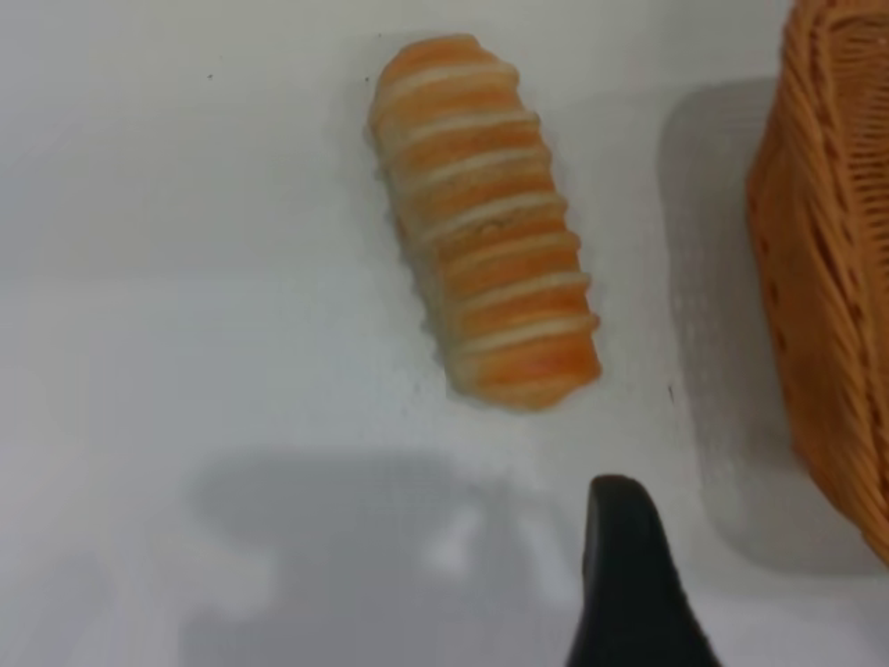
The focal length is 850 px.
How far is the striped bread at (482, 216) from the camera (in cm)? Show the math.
Real size ≈ 14.7 cm
Opposite edges: (423, 42), (546, 406)
Apparent size = √((546 - 423)² + (406 - 42)²) = 384 px
Depth = focal length × real size / apparent size = 850 × 14.7 / 384 = 32.5 cm
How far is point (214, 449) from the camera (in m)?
0.317
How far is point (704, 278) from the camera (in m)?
0.359
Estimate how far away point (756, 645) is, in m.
0.330
